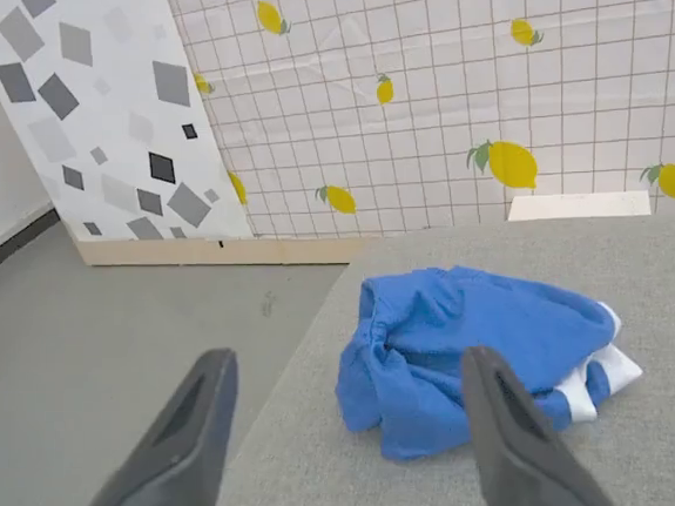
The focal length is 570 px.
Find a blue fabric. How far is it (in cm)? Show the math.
Pixel: (434, 312)
Edges: (339, 377), (614, 330)
Size in the image = sqrt((614 - 339)**2 + (377 - 330)**2) = 279 px
Physical size ~ 15.2 cm
Distance from the camera = focal length * physical size / size in the image = 570 * 15.2 / 279 = 31.1 cm
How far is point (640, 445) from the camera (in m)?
0.304
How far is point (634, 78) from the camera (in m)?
0.838
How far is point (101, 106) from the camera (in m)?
1.191
